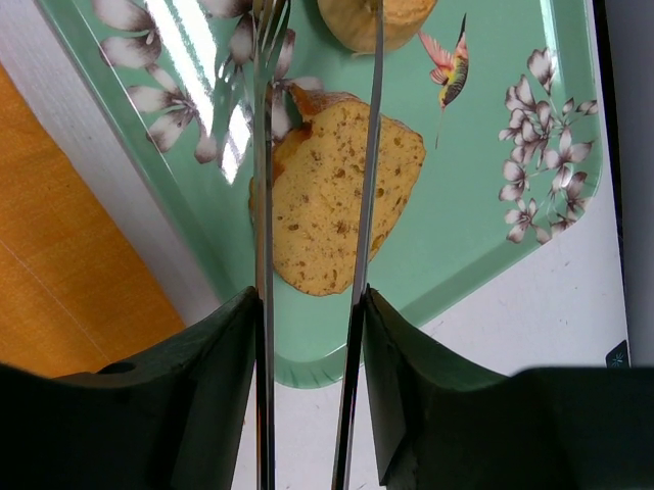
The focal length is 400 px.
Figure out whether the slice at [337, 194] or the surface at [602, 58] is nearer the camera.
slice at [337, 194]
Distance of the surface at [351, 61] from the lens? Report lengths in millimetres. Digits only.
232
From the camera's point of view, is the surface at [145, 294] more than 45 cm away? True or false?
false
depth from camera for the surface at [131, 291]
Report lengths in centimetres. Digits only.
21.5
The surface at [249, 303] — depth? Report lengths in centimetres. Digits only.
12.7
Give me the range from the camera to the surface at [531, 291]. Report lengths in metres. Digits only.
0.352
